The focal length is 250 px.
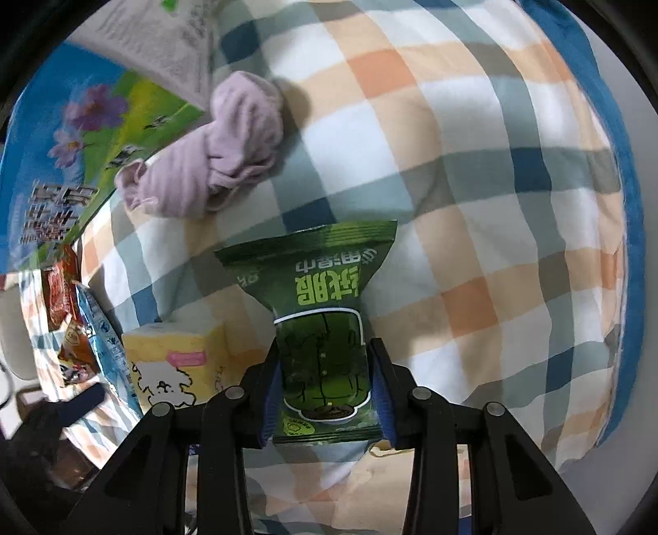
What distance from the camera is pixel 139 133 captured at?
10.4cm

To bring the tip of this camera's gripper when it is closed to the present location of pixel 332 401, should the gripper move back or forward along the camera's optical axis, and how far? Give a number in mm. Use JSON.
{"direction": "back", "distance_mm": 22}

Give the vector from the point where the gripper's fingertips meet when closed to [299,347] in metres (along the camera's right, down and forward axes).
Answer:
(-0.012, -0.007, -0.023)

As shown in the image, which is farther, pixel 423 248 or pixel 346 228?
pixel 423 248

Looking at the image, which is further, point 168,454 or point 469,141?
point 469,141

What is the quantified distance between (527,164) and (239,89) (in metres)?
0.17

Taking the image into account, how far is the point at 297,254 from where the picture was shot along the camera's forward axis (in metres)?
0.11

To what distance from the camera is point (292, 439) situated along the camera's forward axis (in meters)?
0.11

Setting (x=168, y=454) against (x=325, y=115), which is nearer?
(x=168, y=454)

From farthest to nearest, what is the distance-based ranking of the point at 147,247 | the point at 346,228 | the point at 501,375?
the point at 147,247 > the point at 501,375 > the point at 346,228

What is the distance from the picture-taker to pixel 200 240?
0.509ft

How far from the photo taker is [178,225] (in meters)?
0.16

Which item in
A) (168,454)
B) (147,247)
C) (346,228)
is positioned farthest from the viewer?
(147,247)

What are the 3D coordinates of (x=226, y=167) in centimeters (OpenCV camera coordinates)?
(-5.5, -6.3, 12.5)

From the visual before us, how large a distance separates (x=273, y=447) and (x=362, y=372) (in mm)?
126

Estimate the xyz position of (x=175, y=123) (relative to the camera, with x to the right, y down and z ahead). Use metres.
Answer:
(-0.091, -0.094, 0.113)

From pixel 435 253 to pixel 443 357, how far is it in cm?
6.3

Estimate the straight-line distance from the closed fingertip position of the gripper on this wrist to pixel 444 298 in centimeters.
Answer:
7.2

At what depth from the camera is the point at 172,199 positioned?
129 mm

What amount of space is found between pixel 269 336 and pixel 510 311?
6.02 inches

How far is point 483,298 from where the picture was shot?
129mm

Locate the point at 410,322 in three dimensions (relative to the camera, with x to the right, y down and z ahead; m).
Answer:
(0.050, 0.025, 0.141)

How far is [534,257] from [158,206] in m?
0.24

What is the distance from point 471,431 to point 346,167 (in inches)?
5.47

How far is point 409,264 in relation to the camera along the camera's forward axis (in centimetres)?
13.7

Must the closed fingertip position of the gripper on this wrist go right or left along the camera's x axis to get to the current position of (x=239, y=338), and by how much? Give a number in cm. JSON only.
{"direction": "left", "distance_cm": 5.8}

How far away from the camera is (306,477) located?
166 mm
